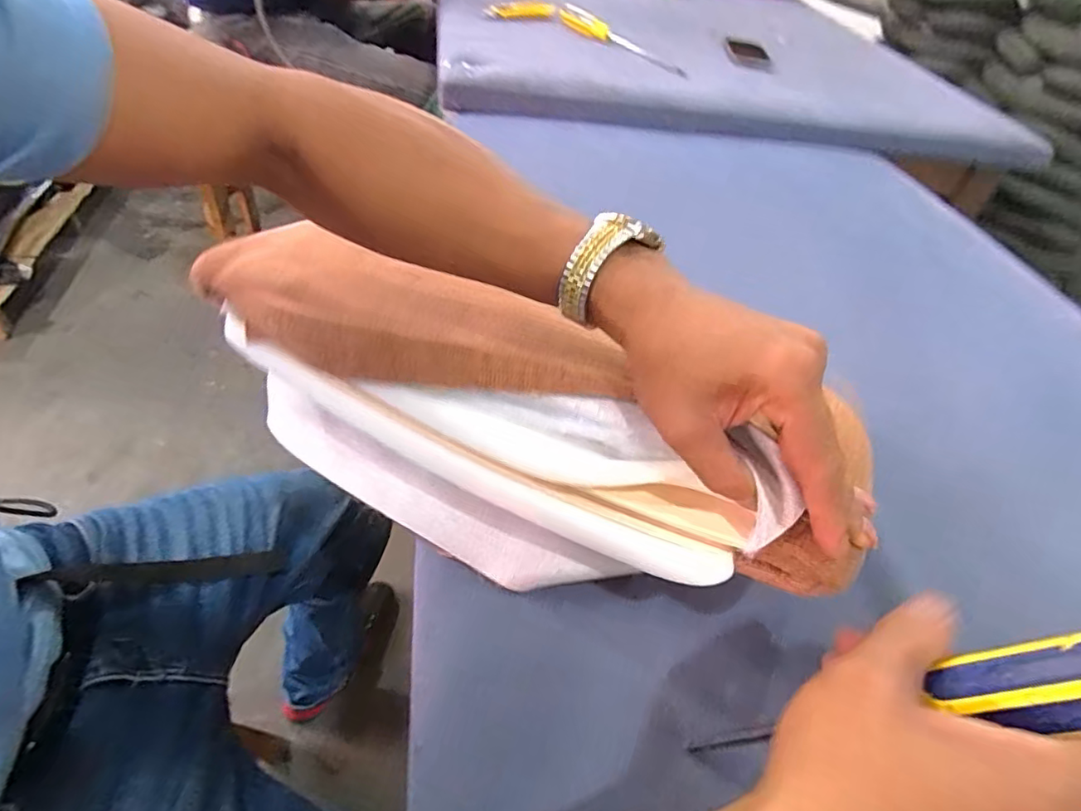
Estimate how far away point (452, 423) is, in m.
0.289
